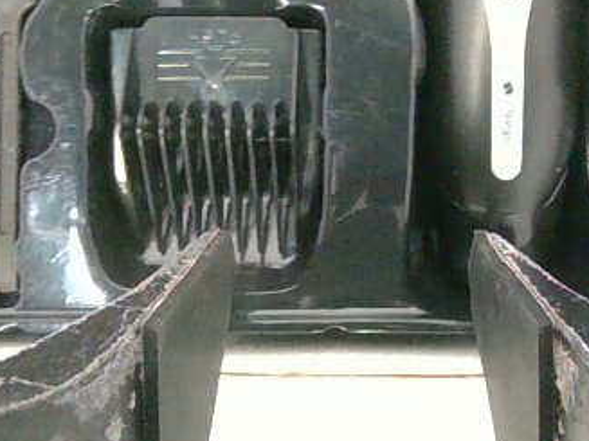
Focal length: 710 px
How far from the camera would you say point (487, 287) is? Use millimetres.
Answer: 127 mm.
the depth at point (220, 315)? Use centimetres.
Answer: 14.1 cm.
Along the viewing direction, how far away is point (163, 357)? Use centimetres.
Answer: 10.1 cm.
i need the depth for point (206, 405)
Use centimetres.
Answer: 12.9 cm.
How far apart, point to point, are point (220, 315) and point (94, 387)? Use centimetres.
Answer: 6.3 cm.
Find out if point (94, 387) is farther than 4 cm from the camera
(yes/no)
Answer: Yes.
